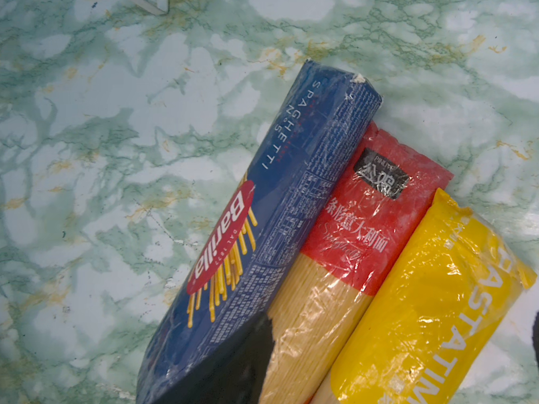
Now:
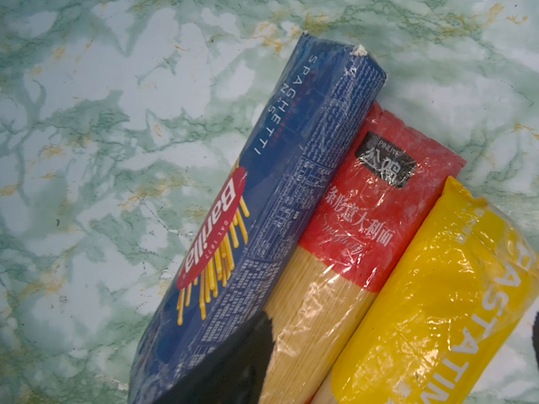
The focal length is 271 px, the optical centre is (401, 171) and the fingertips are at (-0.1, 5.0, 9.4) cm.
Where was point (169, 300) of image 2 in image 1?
[179, 305]
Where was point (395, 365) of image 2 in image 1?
[390, 362]
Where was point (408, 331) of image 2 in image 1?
[402, 330]
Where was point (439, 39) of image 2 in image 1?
[429, 66]
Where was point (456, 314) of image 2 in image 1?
[445, 313]
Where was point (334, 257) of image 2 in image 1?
[334, 262]
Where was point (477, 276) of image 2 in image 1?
[464, 278]
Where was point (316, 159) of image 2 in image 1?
[319, 174]
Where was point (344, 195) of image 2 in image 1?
[344, 206]
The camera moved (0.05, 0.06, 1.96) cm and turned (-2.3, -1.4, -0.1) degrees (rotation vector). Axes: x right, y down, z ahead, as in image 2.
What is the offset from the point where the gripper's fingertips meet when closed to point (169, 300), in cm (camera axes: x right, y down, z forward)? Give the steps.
Match in image 1: (179, 305)
Lens distortion: small
Corrected for the turn = (179, 305) rotated by (2.3, 1.4, 0.1) degrees = (194, 289)
Parallax in x = 194 - 169 = 25 px
Pixels from centre = 194 - 401 = -207 px
Depth = (focal length × move right - pixels from centre × move ahead) / parallax = (271 × 0.05 - (-207) × 1.96) / 25 = (13.55 - (-405.72)) / 25 = 419.27 / 25 = 16.8 cm
Right of the camera ≈ -14.5 cm
Down from the camera ≈ 7.6 cm
Offset = (right, down, depth) - fingertips = (-14.5, 7.6, 16.8) - (-0.1, 5.0, 9.4) = (-14.4, 2.6, 7.4) cm
Between the fingers? no
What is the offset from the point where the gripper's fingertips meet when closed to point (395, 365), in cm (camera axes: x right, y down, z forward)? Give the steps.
Match in image 1: (390, 362)
Lens distortion: small
Corrected for the turn = (390, 362) rotated by (2.3, 1.4, 0.1) degrees = (397, 346)
Parallax in y = 346 - 365 = -19 px
Pixels from centre = 346 - 171 = 175 px
Depth = (focal length × move down - pixels from centre × move ahead) / parallax = (271 × 0.06 - 175 × 1.96) / (-19) = (16.26 - 343) / (-19) = -326.74 / (-19) = 17.2 cm
Right of the camera ≈ -0.4 cm
Down from the camera ≈ 11.7 cm
Offset = (right, down, depth) - fingertips = (-0.4, 11.7, 17.2) - (-0.1, 5.0, 9.4) = (-0.3, 6.7, 7.8) cm
Between the fingers? no
